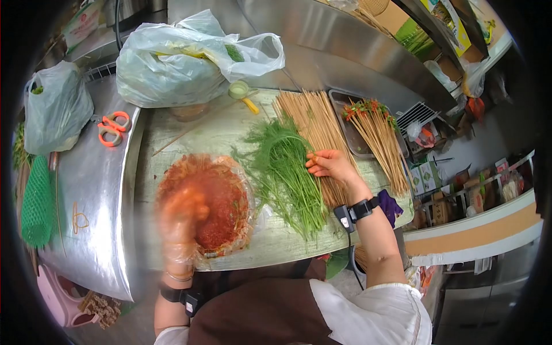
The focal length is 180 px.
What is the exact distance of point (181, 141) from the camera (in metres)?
0.413

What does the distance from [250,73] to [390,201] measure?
56.3 cm

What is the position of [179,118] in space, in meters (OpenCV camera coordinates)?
(-0.277, -0.156, 0.415)

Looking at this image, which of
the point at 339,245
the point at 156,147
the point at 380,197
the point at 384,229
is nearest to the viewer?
the point at 384,229

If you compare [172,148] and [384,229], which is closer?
[384,229]

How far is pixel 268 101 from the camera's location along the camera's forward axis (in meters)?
0.537

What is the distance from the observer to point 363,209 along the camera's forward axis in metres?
0.346

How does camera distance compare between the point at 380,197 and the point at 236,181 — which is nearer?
the point at 236,181

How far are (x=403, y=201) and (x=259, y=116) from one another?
2.102 feet

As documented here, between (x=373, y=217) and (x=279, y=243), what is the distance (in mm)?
225

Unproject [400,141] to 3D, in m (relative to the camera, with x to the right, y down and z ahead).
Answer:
(0.546, -0.148, 0.649)

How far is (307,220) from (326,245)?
95 millimetres

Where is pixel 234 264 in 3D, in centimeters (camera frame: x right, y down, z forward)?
(-10.3, 20.4, 35.3)

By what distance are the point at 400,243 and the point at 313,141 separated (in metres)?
1.281

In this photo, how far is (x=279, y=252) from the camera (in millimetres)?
393

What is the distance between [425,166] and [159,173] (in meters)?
2.426

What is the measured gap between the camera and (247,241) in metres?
0.326

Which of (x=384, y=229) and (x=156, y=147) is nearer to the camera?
(x=384, y=229)

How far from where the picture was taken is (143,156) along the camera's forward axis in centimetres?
36.0

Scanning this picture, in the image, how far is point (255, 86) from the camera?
540 millimetres

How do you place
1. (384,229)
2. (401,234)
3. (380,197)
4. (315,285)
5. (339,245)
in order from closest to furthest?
(315,285) → (384,229) → (339,245) → (380,197) → (401,234)

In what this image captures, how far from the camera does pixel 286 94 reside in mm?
557

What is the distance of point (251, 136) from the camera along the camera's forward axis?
0.472 m
